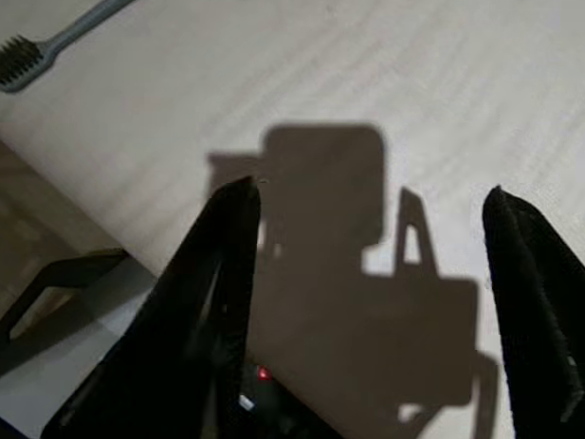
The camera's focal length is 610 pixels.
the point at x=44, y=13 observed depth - 10 inches
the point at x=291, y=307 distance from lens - 10 inches
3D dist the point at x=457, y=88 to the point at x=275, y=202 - 3 inches
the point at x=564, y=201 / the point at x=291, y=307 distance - 5 inches
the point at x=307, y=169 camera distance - 9 inches
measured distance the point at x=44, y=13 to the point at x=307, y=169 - 5 inches
